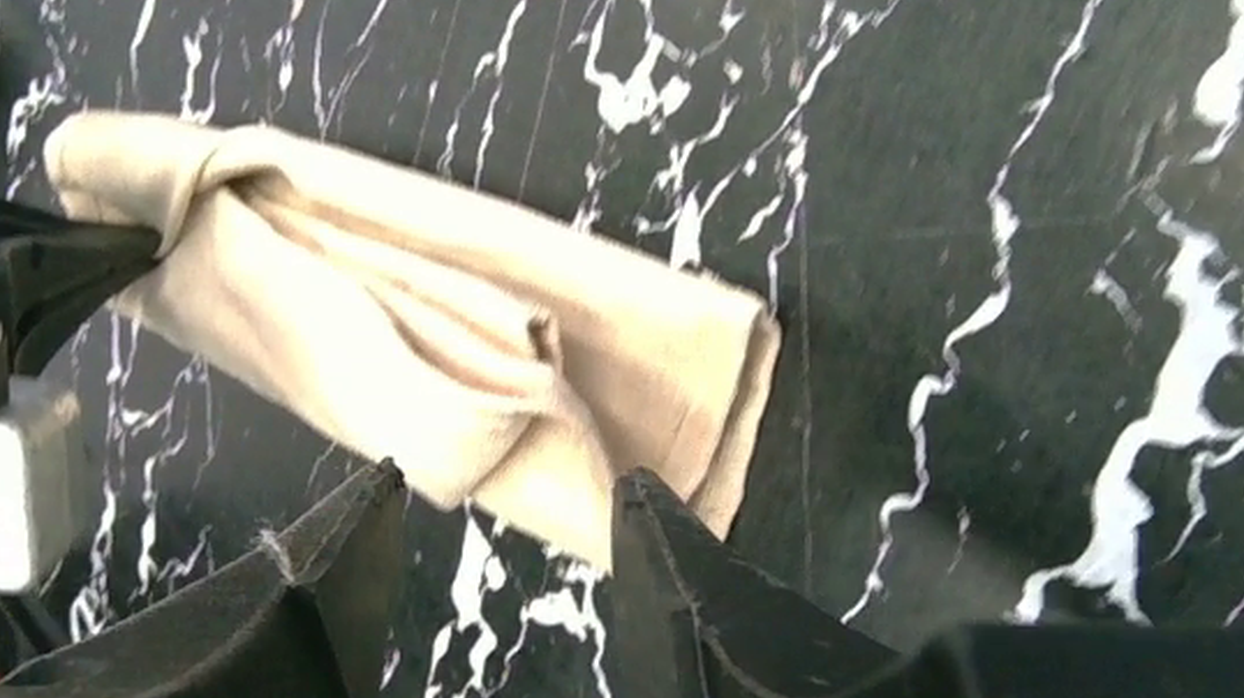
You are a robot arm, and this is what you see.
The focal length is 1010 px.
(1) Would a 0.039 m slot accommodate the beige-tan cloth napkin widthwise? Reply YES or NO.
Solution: NO.
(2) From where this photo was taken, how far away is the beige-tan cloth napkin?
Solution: 0.236 m.
